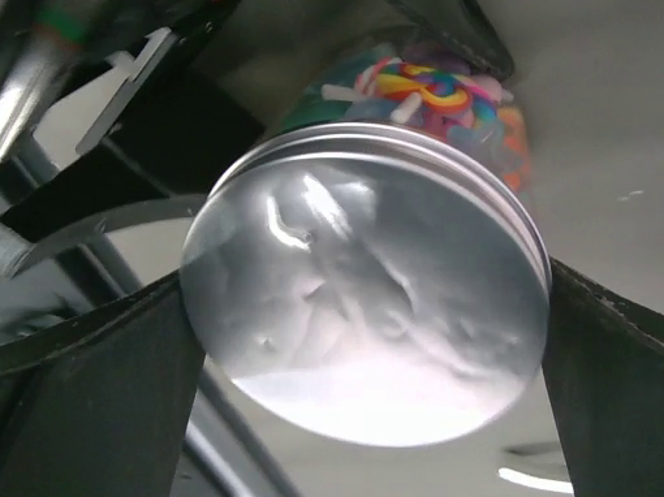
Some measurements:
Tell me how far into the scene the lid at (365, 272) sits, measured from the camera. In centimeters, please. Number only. 10.5
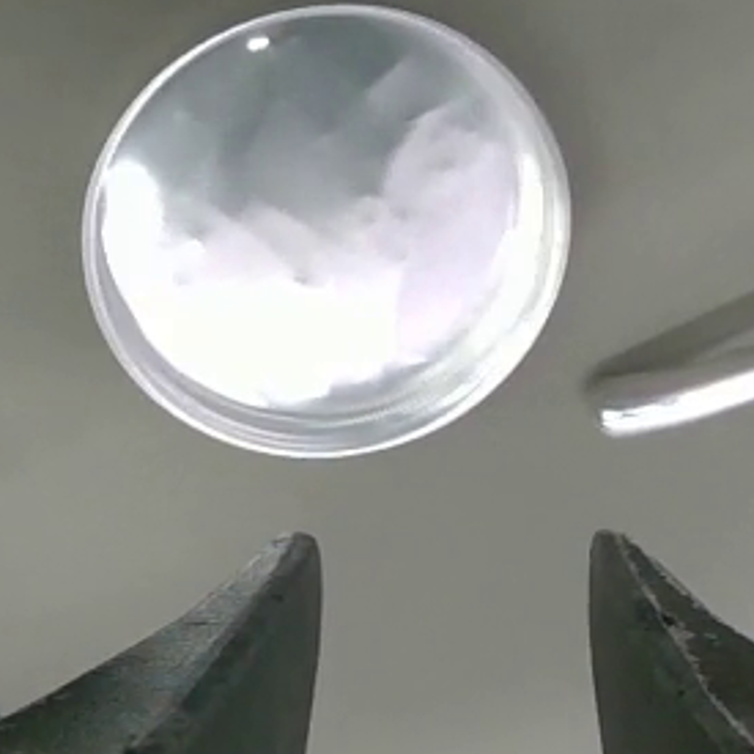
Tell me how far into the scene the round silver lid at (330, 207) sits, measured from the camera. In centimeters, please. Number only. 20.2
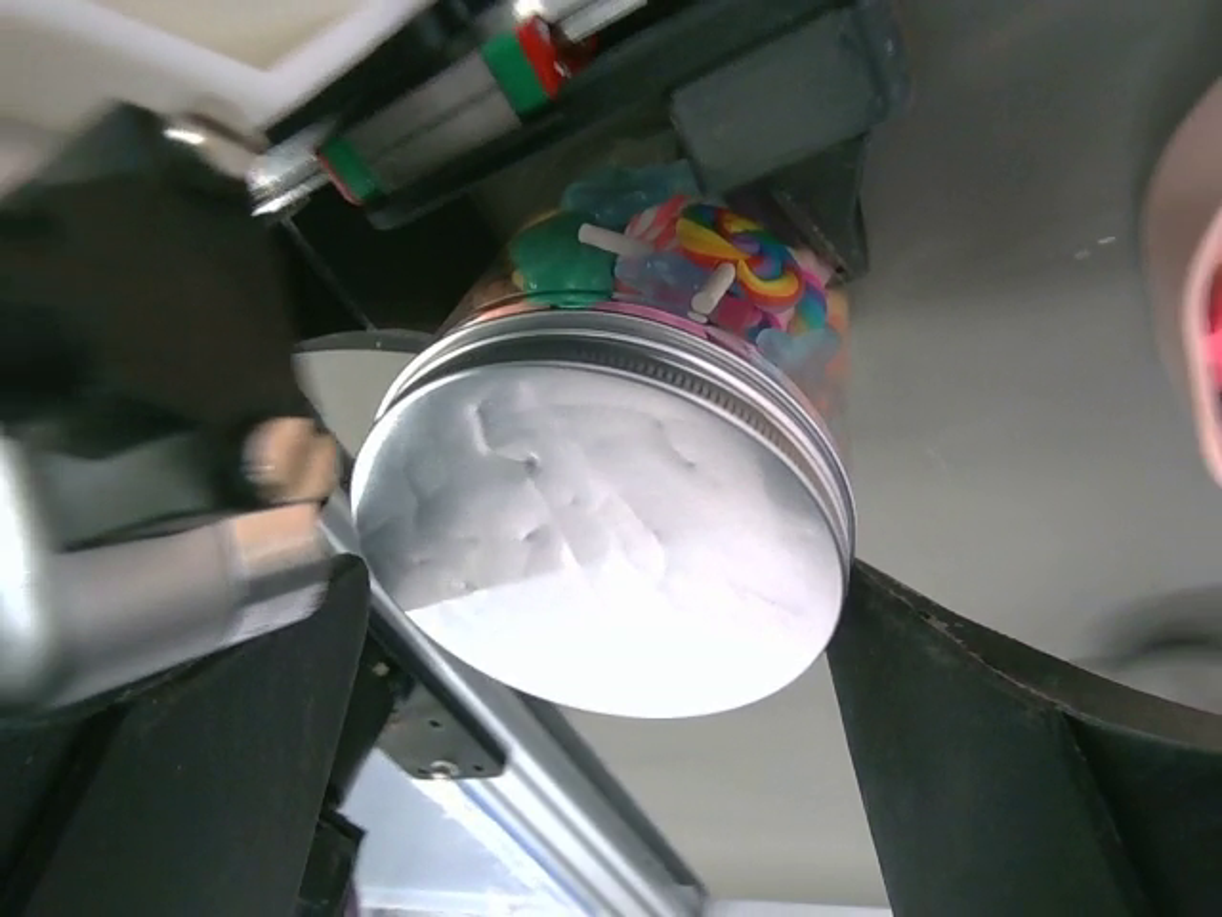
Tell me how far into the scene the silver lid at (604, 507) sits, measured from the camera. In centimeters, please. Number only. 11.7
